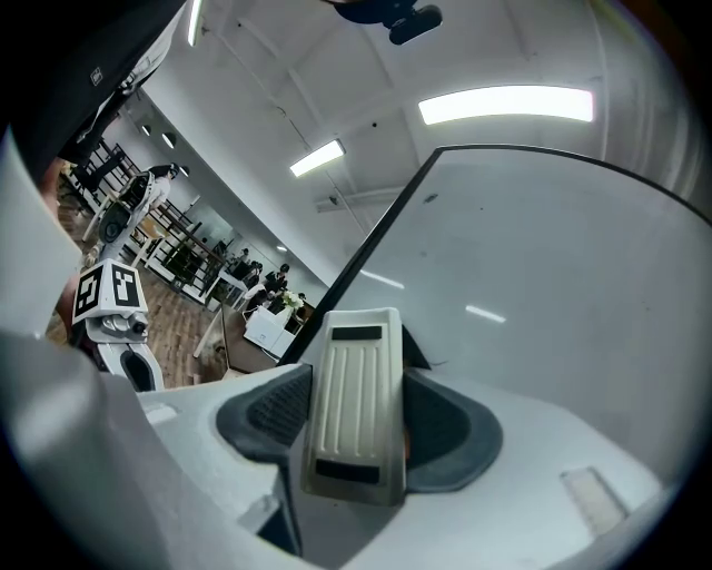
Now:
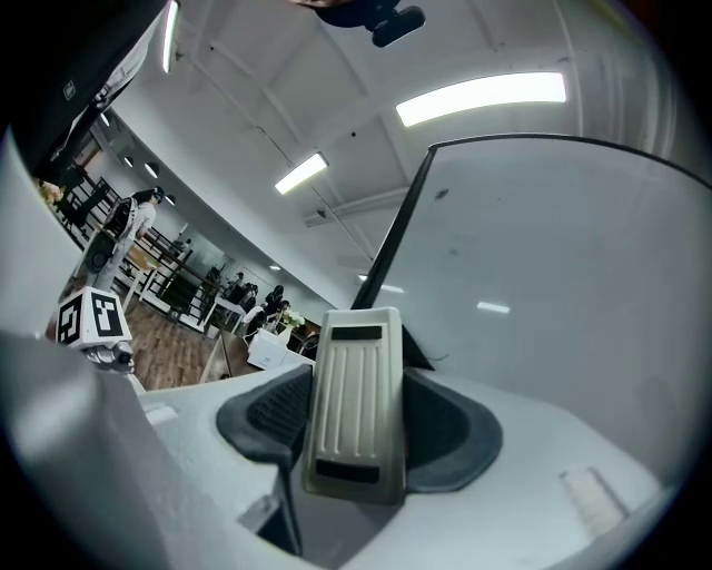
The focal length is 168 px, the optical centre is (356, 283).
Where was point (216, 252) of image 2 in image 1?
[225, 226]
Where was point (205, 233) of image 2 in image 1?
[216, 207]
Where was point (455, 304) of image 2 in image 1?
[413, 299]
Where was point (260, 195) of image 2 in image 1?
[275, 175]
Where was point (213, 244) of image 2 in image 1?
[222, 218]
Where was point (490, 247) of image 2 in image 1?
[459, 253]
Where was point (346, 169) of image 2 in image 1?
[363, 159]
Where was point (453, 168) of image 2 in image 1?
[453, 173]
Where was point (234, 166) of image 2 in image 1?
[251, 143]
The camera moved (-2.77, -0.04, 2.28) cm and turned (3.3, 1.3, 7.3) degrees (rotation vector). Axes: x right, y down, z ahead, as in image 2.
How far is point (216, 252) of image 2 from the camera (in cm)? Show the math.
Same point in image 1: (225, 226)
Lens distortion: too large to triangulate
Estimated depth ~ 414.1 cm
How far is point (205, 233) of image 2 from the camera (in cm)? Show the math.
Same point in image 1: (216, 207)
Lens distortion: too large to triangulate
Estimated depth ~ 365.7 cm
